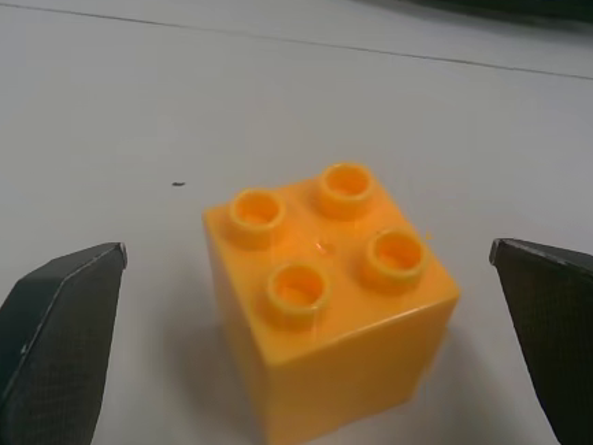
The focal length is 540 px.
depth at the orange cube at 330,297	9.0 centimeters
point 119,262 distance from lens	9.5 centimeters
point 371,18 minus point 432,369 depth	11.2 centimeters
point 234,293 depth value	9.2 centimeters
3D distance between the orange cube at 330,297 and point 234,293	1.6 centimeters
